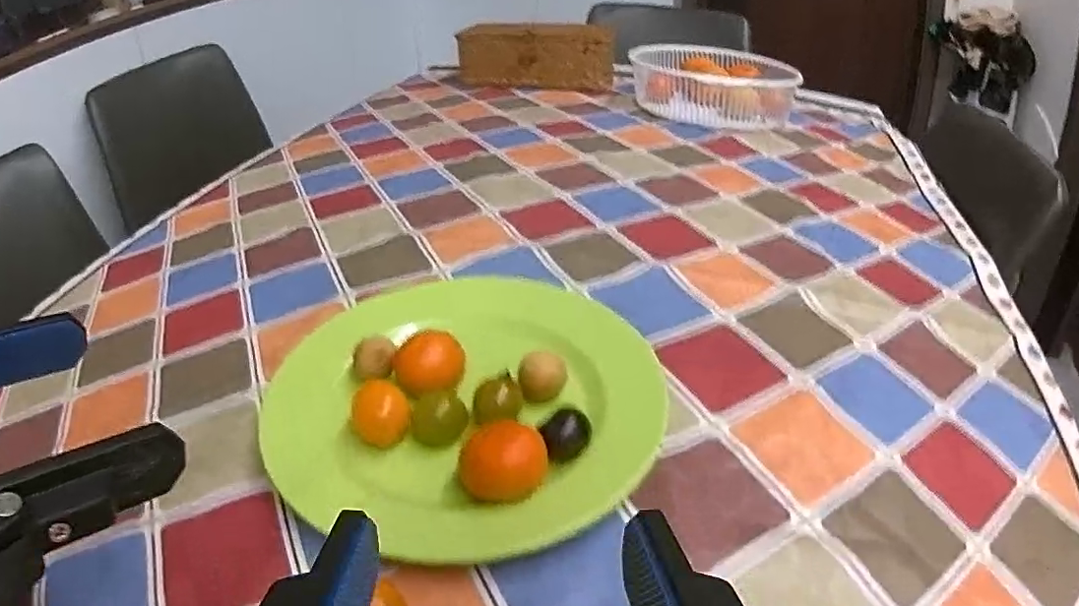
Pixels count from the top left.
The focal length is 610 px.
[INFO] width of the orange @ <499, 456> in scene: 4.0 cm
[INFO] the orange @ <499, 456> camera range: 26.4 cm
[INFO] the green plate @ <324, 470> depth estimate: 29.0 cm
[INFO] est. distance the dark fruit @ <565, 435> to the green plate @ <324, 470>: 12.0 cm
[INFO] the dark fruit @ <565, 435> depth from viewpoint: 28.6 cm
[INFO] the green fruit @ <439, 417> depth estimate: 30.1 cm
